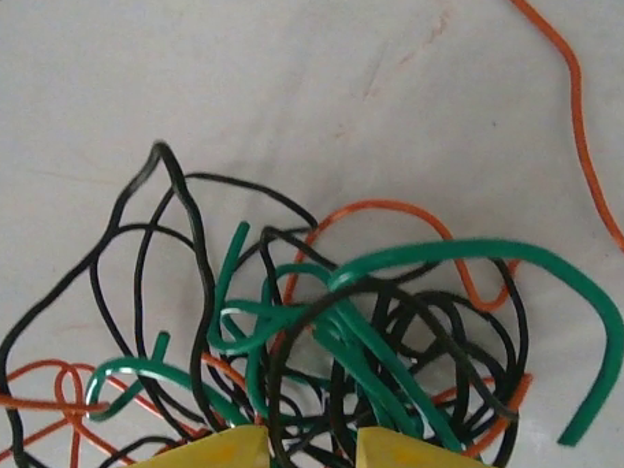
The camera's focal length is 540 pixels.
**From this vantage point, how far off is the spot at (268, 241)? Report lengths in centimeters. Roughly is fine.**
Roughly 14 centimeters from the viewpoint.

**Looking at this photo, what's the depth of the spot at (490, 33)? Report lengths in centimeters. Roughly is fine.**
Estimated at 11 centimeters.

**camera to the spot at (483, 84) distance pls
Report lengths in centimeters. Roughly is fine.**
11 centimeters.

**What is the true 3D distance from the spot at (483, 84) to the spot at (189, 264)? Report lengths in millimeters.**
Around 86 millimeters.

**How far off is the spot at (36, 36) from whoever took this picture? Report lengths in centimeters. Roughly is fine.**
Estimated at 14 centimeters.

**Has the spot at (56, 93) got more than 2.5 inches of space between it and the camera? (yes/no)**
yes

